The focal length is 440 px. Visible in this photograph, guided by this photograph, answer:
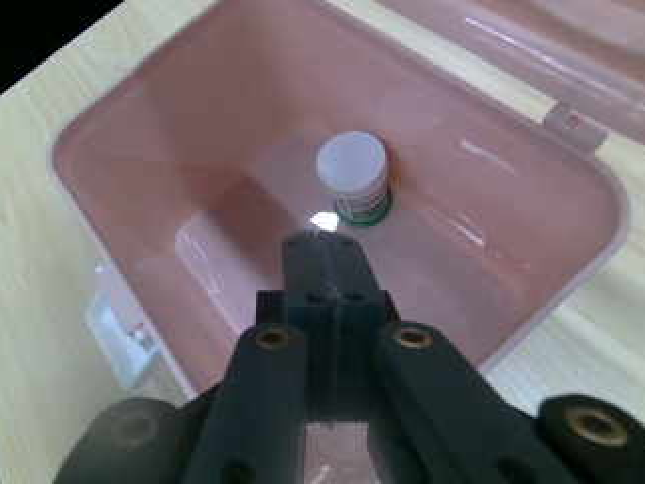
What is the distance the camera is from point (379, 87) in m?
0.25

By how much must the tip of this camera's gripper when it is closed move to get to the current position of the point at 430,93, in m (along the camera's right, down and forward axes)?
(0.054, -0.079, 0.107)

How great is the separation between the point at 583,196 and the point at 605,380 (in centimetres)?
11.2

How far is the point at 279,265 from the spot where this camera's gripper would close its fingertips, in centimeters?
18.8

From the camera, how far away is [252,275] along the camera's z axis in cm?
29.8

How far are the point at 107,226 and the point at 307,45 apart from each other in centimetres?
15.9

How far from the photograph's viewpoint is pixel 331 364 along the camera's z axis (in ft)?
0.27

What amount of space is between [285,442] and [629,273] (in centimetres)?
27.2

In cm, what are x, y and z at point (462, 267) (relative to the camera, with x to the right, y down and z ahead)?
(8.3, 1.5, 27.3)

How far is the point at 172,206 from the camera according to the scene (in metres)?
0.31

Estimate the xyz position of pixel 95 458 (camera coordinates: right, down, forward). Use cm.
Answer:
(-2.7, 2.6, 5.0)

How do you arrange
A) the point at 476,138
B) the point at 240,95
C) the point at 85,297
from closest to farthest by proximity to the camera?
the point at 476,138
the point at 240,95
the point at 85,297

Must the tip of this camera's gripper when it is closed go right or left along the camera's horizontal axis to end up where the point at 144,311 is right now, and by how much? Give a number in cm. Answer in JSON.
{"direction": "left", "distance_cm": 6.9}

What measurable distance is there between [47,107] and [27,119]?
0.03 meters

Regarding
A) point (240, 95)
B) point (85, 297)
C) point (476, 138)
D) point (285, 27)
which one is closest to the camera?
point (476, 138)

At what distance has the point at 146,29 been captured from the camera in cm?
43.7

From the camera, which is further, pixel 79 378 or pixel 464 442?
pixel 79 378

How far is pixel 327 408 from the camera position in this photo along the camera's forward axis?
0.268ft

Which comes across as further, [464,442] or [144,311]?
[144,311]

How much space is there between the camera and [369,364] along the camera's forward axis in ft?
0.26

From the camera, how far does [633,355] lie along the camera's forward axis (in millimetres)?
244

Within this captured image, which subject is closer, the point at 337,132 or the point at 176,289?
the point at 176,289

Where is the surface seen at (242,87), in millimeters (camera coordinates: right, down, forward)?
(-52, -101, 282)

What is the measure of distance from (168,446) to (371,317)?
0.04m

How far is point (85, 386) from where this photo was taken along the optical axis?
11.52 inches

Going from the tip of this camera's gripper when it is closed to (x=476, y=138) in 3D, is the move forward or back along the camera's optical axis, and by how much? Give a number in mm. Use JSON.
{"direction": "forward", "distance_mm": 105}

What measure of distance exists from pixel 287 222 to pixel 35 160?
0.27 meters
